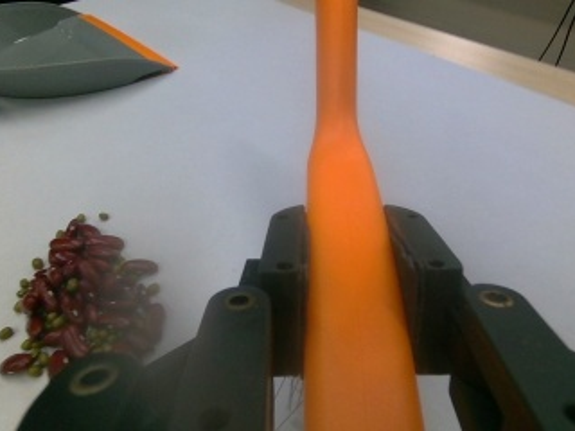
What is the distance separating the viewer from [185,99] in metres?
0.297

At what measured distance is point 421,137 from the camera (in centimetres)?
24.6

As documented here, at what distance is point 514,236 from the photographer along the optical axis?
18.6 centimetres

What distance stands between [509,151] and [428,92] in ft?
0.266

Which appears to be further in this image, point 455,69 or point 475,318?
point 455,69

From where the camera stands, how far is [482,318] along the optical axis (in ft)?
0.204

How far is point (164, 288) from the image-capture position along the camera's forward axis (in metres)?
0.177

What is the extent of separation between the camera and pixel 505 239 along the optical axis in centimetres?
18.4

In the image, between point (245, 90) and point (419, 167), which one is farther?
point (245, 90)

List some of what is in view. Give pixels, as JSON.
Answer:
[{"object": "handle", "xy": [338, 180]}]

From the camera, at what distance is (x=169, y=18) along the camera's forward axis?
42.1cm

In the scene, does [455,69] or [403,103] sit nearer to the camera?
[403,103]

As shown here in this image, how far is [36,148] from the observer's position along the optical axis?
261 millimetres

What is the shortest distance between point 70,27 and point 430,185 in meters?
0.386

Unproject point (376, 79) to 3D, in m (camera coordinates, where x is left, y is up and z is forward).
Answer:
(-0.070, 0.106, 0.302)

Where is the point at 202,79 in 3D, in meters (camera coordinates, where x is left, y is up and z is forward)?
(0.068, 0.109, 0.317)

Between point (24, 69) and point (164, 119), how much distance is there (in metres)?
0.101

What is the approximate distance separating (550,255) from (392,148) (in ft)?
0.348
